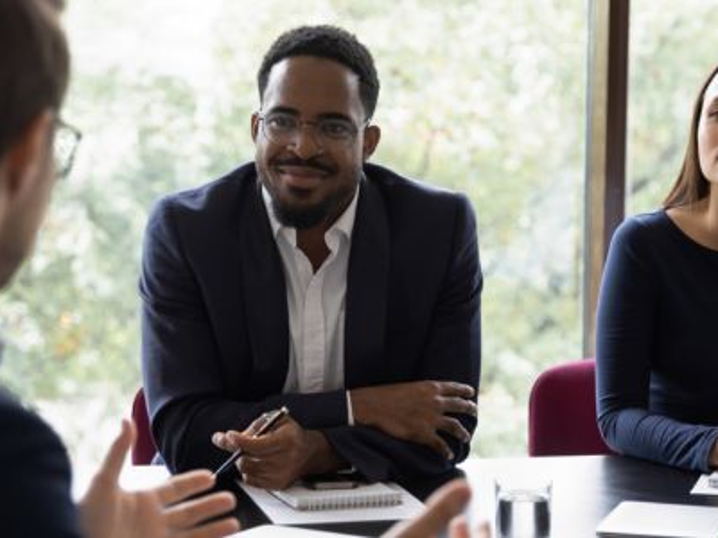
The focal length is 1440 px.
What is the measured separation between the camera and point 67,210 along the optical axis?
14.0 feet

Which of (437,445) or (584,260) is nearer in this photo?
(437,445)

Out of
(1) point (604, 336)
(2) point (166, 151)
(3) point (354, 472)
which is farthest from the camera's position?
(2) point (166, 151)

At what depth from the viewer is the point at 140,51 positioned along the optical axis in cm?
423

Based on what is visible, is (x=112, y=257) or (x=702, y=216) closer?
(x=702, y=216)

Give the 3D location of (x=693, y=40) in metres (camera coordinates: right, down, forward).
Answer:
(1.06, -0.72, 4.51)

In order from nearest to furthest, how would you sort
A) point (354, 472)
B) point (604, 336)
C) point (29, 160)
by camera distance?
point (29, 160) < point (354, 472) < point (604, 336)

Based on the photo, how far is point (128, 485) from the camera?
2.59 m

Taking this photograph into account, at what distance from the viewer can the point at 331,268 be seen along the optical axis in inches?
121

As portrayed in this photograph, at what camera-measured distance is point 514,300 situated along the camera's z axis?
4574 millimetres

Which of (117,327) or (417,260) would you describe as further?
(117,327)

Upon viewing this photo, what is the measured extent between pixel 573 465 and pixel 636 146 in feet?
6.36

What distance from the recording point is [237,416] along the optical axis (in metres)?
2.73

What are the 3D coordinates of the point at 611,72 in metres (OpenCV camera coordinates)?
(0.76, -0.60, 4.34)

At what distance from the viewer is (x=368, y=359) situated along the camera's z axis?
9.77 feet

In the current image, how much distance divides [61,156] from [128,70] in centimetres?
281

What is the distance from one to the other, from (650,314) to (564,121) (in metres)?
1.41

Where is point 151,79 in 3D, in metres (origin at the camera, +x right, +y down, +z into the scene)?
(-0.61, -0.56, 4.26)

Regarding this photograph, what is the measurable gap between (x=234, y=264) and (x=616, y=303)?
33.7 inches

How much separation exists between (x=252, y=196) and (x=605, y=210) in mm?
1625

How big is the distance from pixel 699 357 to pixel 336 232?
2.80ft

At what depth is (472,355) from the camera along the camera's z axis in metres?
3.02

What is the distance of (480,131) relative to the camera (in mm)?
4488
